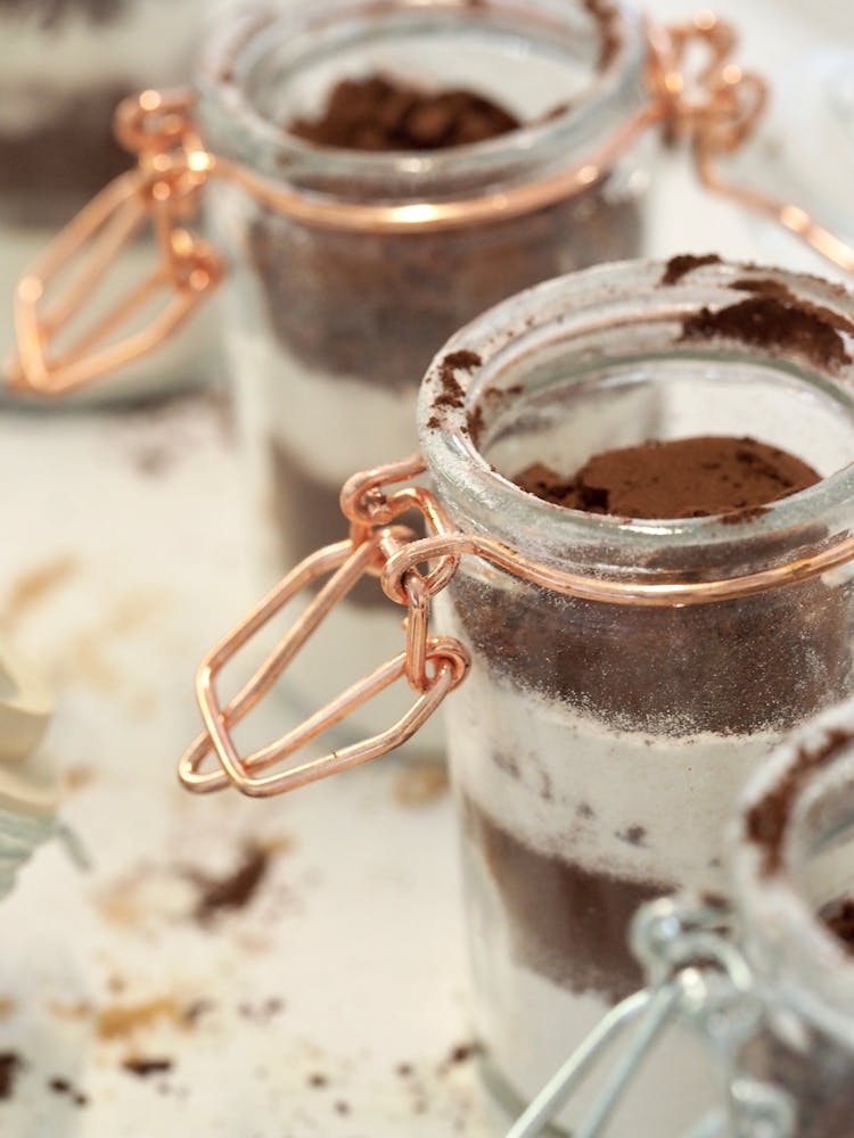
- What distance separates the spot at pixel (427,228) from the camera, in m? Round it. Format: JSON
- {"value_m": 0.41}
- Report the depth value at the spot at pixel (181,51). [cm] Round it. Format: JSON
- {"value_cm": 51}
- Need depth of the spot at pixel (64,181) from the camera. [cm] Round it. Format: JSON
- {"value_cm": 51}
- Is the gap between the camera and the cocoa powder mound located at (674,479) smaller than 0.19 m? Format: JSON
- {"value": false}
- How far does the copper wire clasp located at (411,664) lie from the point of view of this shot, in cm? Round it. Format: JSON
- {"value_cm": 34}
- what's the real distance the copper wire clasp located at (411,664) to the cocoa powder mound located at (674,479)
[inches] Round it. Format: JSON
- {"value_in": 2}
